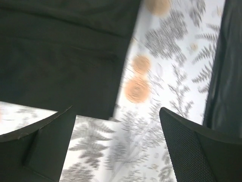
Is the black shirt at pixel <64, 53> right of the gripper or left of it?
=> left
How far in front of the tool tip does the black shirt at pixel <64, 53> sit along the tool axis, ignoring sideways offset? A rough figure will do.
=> approx. 0.11 m
